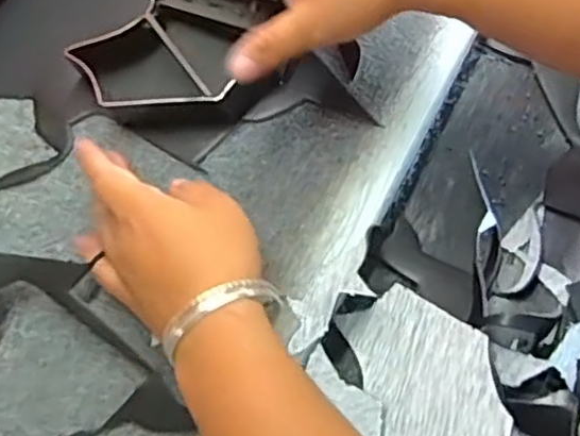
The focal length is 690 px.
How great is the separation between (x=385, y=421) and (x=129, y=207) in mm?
187

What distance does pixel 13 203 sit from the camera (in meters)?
0.478

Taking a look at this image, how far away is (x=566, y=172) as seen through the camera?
0.477 metres

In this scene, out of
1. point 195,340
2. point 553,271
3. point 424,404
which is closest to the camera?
point 195,340

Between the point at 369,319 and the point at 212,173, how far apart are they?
140mm

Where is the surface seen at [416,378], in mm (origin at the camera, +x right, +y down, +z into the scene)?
(75, 92, 411)

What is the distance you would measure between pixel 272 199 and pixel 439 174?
123 mm

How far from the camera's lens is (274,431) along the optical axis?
322mm

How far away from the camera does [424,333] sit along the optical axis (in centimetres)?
42.1

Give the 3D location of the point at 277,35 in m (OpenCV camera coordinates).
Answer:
(-0.007, -0.107, 0.400)

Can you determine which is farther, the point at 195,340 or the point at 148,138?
the point at 148,138

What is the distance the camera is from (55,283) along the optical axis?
43.1cm

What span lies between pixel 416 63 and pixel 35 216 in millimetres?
276

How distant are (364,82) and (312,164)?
0.230ft

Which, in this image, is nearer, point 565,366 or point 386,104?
point 565,366

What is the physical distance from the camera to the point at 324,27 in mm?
395

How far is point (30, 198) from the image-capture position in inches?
18.83

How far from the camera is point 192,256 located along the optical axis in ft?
1.222

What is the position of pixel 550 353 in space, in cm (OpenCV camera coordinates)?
(15.1, 7.8, 39.8)

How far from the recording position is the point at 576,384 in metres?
0.394

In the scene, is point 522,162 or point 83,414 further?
point 522,162

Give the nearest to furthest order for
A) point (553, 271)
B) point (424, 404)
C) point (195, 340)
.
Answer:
point (195, 340), point (424, 404), point (553, 271)

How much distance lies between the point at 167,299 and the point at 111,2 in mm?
245
